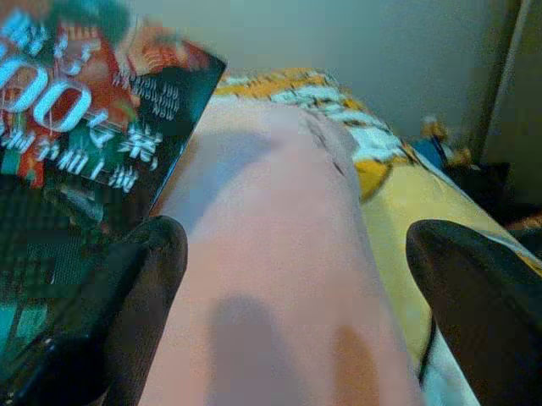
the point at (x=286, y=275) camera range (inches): 6
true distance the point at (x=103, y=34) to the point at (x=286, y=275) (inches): 6
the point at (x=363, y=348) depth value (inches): 5
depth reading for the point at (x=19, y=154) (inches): 6
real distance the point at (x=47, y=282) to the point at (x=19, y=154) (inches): 2
